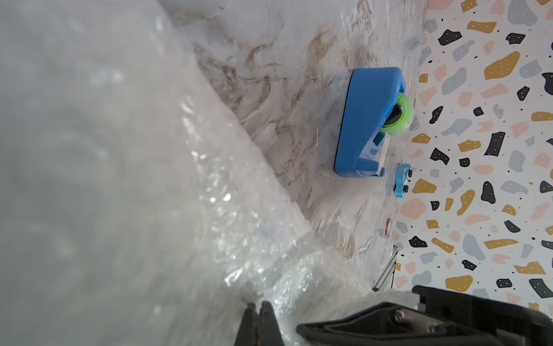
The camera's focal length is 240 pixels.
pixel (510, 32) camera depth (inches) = 22.6
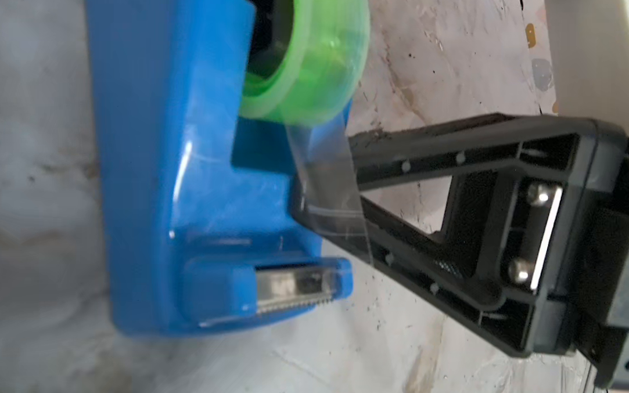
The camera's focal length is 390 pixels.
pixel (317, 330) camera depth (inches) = 6.1
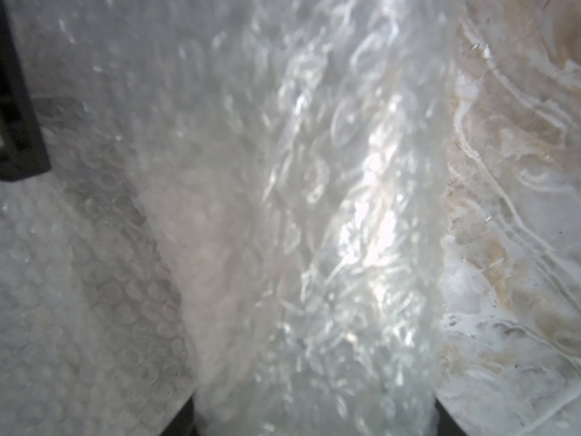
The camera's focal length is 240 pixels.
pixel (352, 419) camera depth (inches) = 2.2
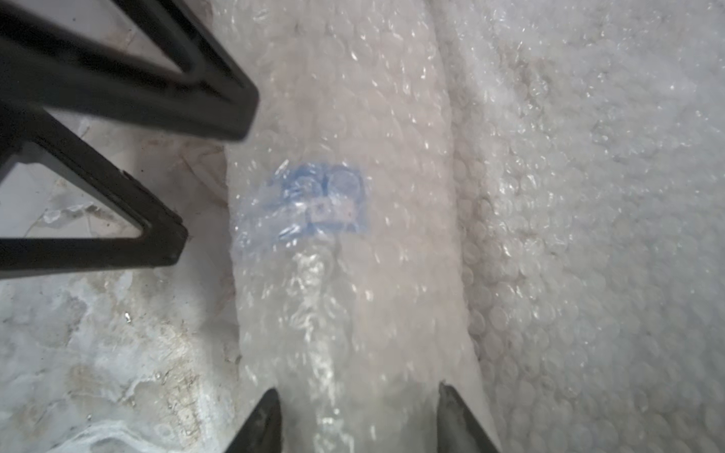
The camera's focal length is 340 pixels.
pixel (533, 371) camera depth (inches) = 5.9
